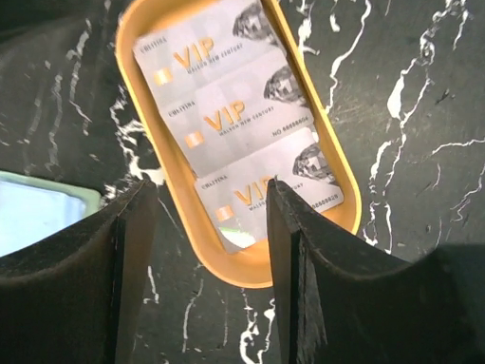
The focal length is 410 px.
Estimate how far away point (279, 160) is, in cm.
26.9
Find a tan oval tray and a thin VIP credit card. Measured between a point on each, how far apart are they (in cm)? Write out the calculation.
Tan oval tray: at (172, 0), depth ≈ 26.1 cm
Thin VIP credit card: at (248, 109), depth ≈ 26.2 cm
Difference in the image plane ≈ 8.4 cm
Depth difference = 26.2 − 26.1 = 0.1 cm
Total distance = √(difference in the image plane² + depth difference²) = √(8.4² + 0.1²) = 8.4 cm
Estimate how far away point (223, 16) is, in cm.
25.9
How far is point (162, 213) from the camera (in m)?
0.29
